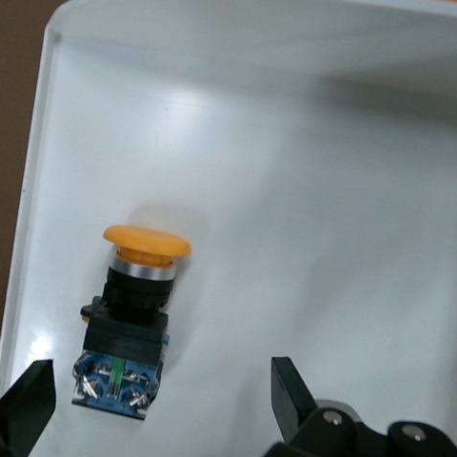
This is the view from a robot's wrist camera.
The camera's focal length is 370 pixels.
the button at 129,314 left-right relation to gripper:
left
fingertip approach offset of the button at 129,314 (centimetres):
1.1
